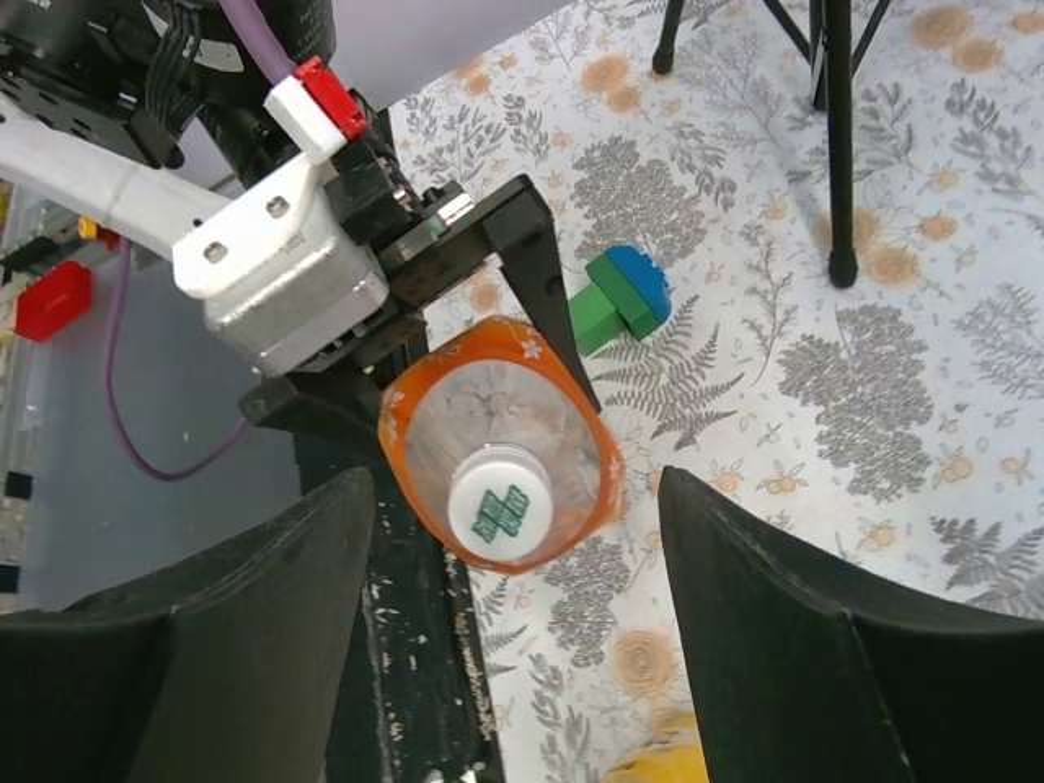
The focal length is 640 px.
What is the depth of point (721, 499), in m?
0.120
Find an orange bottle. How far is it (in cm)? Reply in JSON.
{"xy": [506, 460], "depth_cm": 17.7}
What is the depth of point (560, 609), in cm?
43.6
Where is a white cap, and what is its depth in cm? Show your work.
Position in the image: (501, 501)
Edge pixels: (447, 503), (552, 503)
Size in the image = 552 - 447 = 105 px
True size ≈ 2.9 cm
Distance from the camera = focal length * true size / size in the image = 640 * 2.9 / 105 = 17.7 cm
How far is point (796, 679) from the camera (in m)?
0.075
